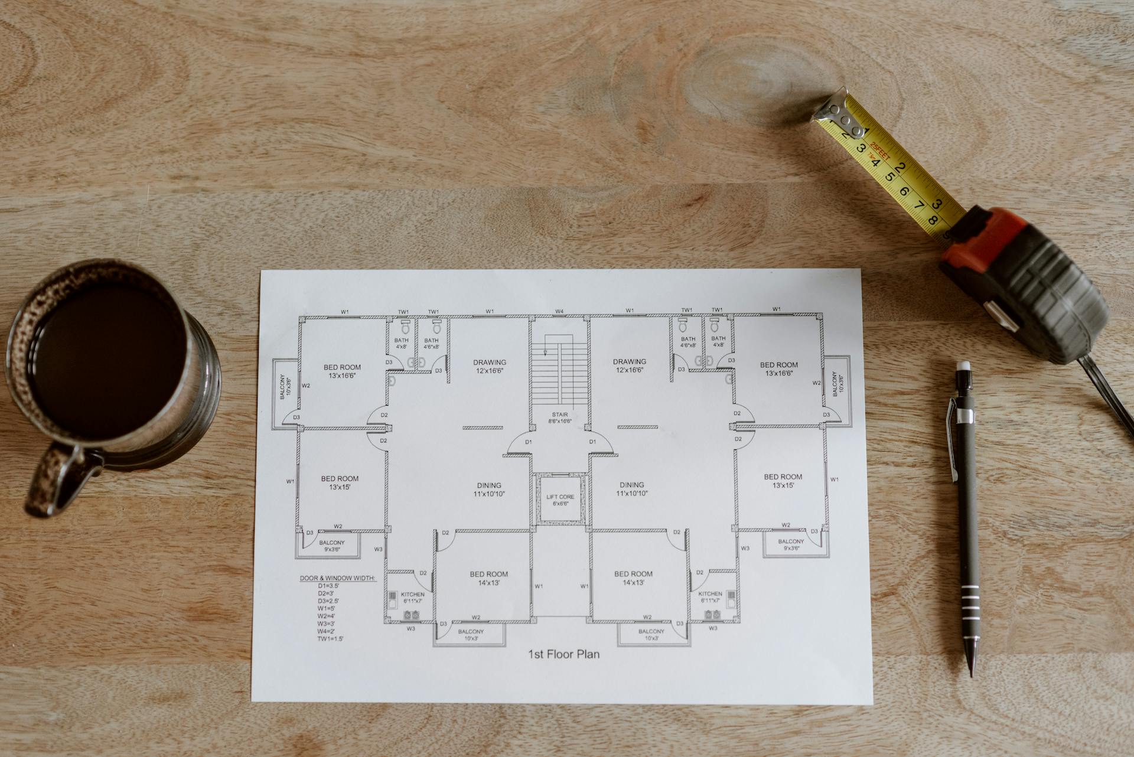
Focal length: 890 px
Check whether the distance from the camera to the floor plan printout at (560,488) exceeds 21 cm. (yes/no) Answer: yes
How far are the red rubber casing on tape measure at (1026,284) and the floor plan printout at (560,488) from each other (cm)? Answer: approx 23.3 cm
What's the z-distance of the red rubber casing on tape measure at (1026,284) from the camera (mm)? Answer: 405 mm from the camera.
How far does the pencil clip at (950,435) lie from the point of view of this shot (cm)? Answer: It's roughly 42.8 cm from the lens.
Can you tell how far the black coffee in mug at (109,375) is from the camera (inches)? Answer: It's roughly 15.5 in from the lens.
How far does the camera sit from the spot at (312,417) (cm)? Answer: Its depth is about 43.6 cm.
